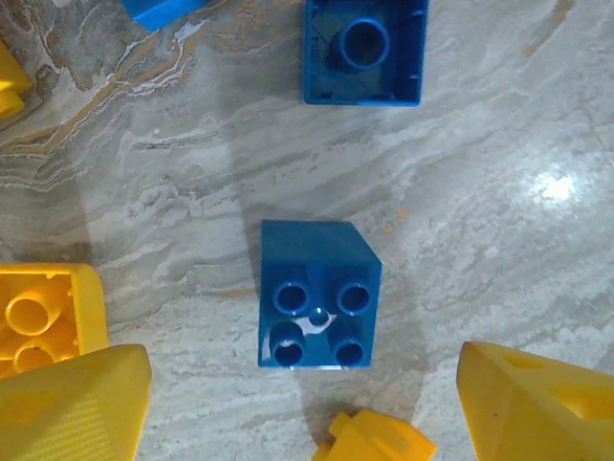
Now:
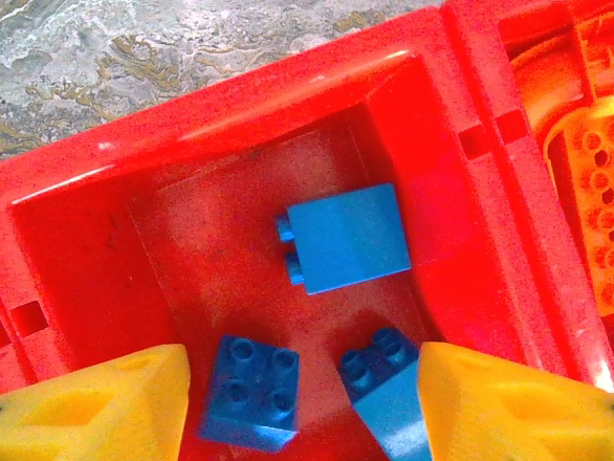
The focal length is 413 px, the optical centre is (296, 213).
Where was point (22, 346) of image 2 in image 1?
out of view
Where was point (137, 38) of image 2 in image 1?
out of view
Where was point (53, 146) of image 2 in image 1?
out of view
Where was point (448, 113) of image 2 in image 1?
moved
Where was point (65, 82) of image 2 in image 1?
out of view
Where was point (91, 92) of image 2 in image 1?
out of view
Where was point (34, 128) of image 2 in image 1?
out of view
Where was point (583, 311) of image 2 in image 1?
out of view
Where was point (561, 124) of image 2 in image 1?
out of view
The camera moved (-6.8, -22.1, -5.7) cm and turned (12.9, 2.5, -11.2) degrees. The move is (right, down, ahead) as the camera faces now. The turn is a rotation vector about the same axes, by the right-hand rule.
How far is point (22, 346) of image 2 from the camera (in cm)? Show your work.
In image 1: out of view, so can't triangulate
Depth by eye ≈ 9.1 cm
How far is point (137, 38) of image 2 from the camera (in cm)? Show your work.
In image 1: out of view, so can't triangulate
Depth by eye ≈ 16.5 cm
